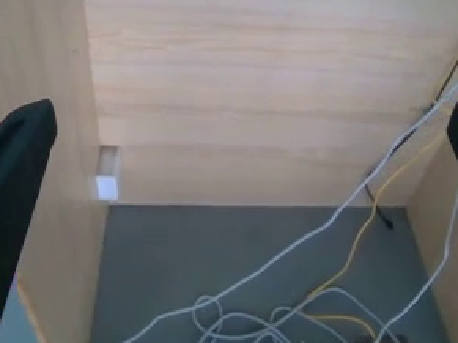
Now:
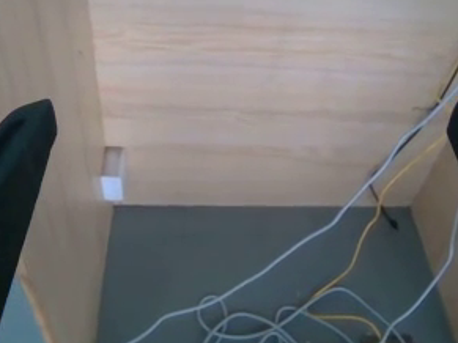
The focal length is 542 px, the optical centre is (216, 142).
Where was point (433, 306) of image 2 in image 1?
[427, 306]
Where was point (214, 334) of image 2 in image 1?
[209, 334]
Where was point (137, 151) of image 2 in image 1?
[133, 151]
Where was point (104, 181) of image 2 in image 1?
[99, 181]
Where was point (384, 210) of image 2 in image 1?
[380, 210]
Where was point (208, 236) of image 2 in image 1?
[204, 236]
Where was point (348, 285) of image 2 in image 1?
[343, 285]
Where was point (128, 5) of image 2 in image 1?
[123, 5]
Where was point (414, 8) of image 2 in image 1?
[410, 9]
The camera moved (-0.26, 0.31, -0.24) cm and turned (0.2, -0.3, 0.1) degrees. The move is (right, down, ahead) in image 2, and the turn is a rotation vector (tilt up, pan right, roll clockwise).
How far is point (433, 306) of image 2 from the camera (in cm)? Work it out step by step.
In image 1: (427, 306)
Lens distortion: small
Corrected for the turn = (427, 306) rotated by (-0.2, 0.3, -0.1) degrees = (431, 308)
Parallax in x = 431 − 433 = -2 px, too small to triangulate
Depth by eye ≈ 116.3 cm
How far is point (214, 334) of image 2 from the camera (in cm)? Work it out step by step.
In image 1: (209, 334)
Lens distortion: small
Corrected for the turn = (209, 334) rotated by (-0.2, 0.3, -0.1) degrees = (212, 336)
Parallax in x = 212 − 214 = -2 px, too small to triangulate
Depth by eye ≈ 108.5 cm
